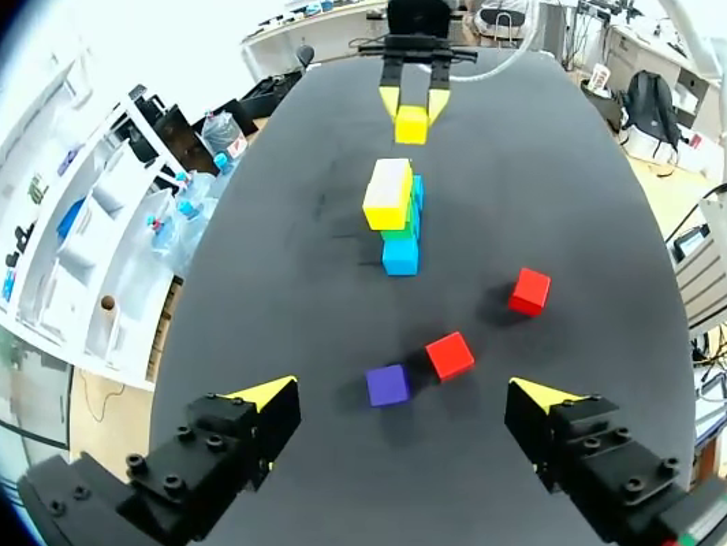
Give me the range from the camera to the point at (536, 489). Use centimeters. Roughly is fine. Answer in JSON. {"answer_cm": 16}
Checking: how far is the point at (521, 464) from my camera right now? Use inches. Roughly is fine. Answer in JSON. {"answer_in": 7}
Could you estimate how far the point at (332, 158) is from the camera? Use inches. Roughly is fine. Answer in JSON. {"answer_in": 17}
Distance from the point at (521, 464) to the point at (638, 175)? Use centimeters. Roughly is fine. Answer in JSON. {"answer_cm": 184}
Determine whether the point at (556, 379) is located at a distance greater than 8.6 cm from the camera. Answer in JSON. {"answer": true}
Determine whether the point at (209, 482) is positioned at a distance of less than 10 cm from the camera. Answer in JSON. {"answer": true}
